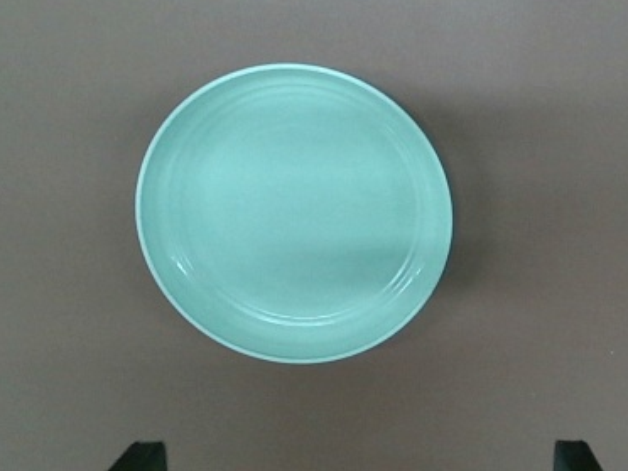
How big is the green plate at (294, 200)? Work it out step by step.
Real span: about 19.9 cm
Edges: (135, 213), (451, 213)
Span in pixels = 451 - 135 = 316 px
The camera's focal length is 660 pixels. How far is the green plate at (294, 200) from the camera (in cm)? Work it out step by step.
Distance from the camera = focal length * real span / span in pixels = 660 * 19.9 / 316 = 41.6 cm
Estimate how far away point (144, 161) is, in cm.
39.9
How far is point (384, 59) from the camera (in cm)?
41.1
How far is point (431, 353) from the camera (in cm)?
46.9
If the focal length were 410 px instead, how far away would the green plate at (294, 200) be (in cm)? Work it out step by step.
Distance from the camera = focal length * real span / span in pixels = 410 * 19.9 / 316 = 25.8 cm
